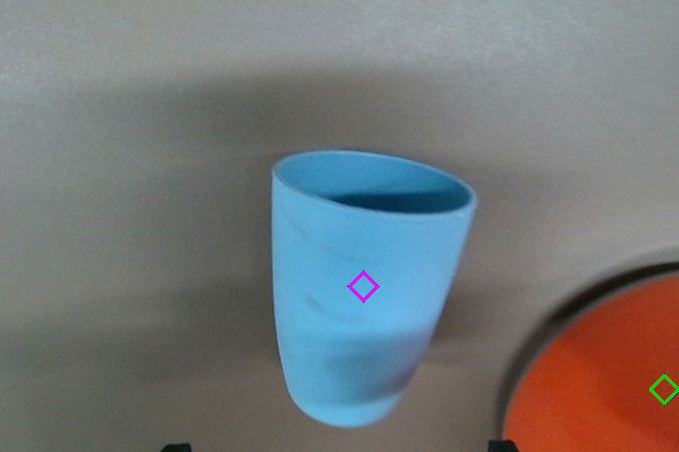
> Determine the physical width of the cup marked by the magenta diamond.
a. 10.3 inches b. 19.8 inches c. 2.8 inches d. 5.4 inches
c.
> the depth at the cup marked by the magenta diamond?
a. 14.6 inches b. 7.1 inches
b.
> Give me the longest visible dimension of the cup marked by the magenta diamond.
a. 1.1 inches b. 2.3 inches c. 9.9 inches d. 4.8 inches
d.
